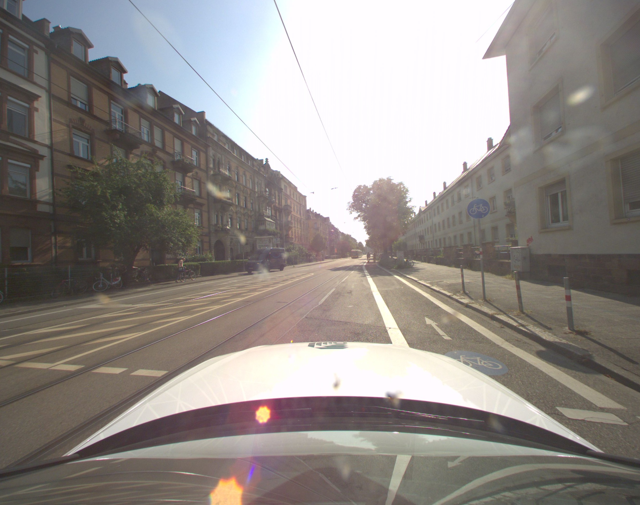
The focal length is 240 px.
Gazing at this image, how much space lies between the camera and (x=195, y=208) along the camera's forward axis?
28105mm

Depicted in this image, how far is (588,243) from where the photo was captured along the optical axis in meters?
6.96

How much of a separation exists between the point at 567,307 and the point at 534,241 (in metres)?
5.14

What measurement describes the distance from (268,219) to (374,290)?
3629 centimetres

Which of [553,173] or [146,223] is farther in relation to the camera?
[146,223]

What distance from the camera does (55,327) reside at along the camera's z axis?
5.98 meters

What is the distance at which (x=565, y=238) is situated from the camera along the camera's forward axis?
7803mm

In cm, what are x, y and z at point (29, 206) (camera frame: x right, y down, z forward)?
(-1751, -264, 1420)

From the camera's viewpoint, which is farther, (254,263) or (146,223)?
(254,263)

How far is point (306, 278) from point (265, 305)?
27.9 feet

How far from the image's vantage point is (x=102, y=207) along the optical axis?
13.6 metres

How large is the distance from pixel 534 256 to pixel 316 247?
6785 centimetres

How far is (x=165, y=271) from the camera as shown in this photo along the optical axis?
1753cm

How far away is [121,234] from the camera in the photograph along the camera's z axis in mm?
14009

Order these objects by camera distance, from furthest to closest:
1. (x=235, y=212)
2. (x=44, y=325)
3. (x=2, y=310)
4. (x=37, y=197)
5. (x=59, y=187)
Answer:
(x=235, y=212)
(x=59, y=187)
(x=37, y=197)
(x=2, y=310)
(x=44, y=325)

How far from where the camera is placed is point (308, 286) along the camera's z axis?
11775 millimetres

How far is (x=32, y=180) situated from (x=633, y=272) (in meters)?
26.9

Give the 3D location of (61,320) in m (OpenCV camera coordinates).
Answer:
(-7.21, 1.89, 6.57)

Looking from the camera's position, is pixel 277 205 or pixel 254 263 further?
pixel 277 205

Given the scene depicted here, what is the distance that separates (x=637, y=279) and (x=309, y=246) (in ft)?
240

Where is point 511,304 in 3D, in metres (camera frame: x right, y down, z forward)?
(4.67, 1.32, 5.97)

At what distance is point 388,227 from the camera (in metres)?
27.6

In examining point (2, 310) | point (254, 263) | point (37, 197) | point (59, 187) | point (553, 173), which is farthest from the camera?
point (254, 263)
